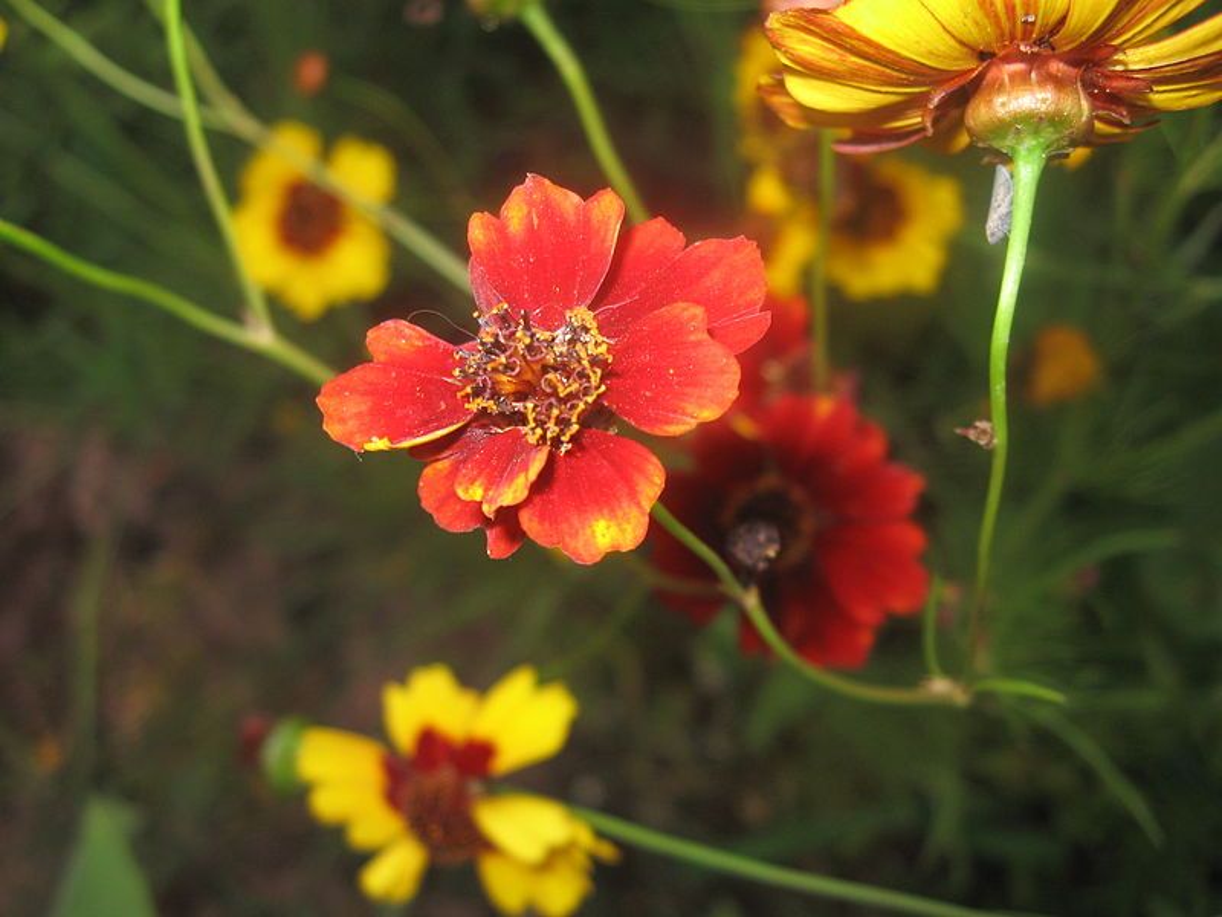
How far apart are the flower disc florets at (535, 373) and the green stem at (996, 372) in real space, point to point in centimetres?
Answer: 2.8
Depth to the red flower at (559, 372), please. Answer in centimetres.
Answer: 10.8
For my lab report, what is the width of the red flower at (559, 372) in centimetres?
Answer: 2.4
